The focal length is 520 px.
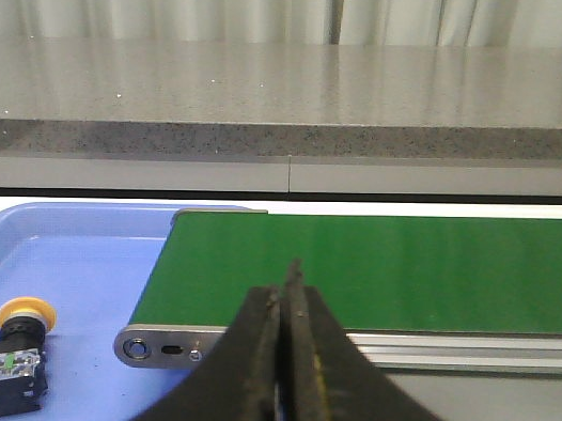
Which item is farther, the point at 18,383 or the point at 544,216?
the point at 544,216

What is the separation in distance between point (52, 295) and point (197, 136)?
234 millimetres

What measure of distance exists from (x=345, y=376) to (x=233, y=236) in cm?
32.6

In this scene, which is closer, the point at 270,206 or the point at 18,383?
the point at 18,383

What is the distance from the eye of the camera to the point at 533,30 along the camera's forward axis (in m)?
1.127

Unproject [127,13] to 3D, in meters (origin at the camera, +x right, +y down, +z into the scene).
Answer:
(-0.323, -0.415, 1.105)

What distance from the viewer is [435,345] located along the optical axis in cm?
30.3

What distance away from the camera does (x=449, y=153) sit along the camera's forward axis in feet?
1.966

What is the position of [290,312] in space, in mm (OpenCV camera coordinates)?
(2, 21, 106)

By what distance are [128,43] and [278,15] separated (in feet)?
1.056

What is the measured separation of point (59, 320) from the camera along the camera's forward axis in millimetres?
414

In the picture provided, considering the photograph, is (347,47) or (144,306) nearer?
(144,306)

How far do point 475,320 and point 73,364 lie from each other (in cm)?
27.0

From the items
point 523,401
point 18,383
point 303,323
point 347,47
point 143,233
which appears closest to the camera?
point 303,323

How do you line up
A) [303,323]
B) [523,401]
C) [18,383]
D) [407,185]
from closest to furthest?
[303,323] → [18,383] → [523,401] → [407,185]

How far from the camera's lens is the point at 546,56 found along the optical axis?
1033mm

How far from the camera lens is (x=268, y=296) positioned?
11.2 centimetres

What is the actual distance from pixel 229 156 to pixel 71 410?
33.8 centimetres

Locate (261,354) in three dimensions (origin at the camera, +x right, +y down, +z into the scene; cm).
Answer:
(-0.3, 2.4, 8.7)

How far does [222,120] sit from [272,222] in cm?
21.2

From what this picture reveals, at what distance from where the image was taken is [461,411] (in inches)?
13.41

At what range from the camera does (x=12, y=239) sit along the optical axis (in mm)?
506

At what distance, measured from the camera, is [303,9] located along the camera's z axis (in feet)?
3.615
